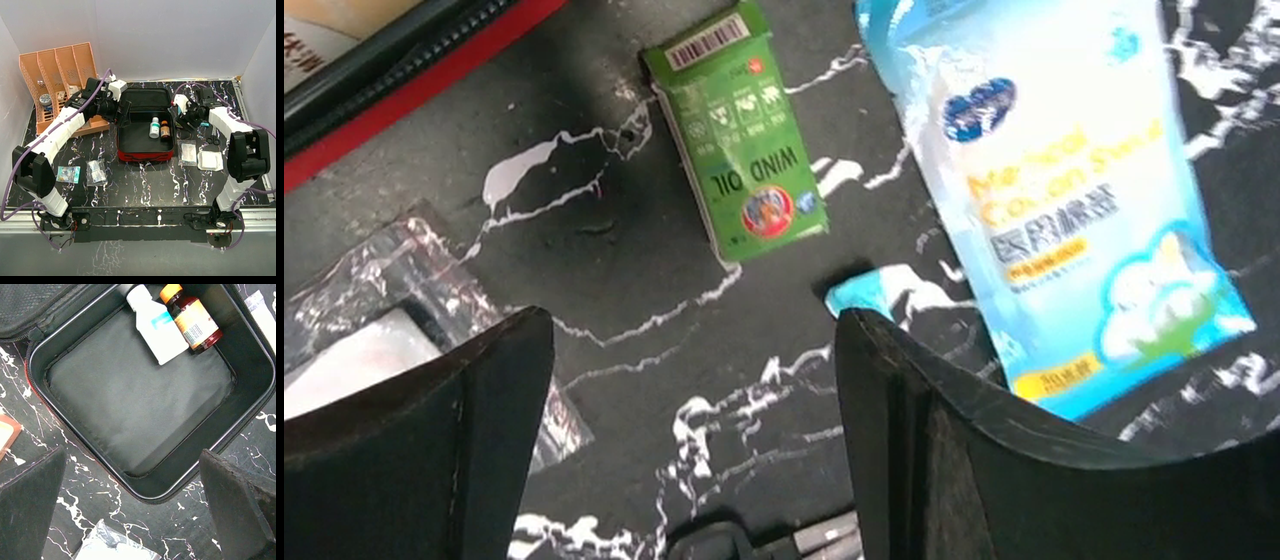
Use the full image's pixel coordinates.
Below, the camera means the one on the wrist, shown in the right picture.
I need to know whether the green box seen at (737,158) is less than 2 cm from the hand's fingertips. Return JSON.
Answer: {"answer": false}
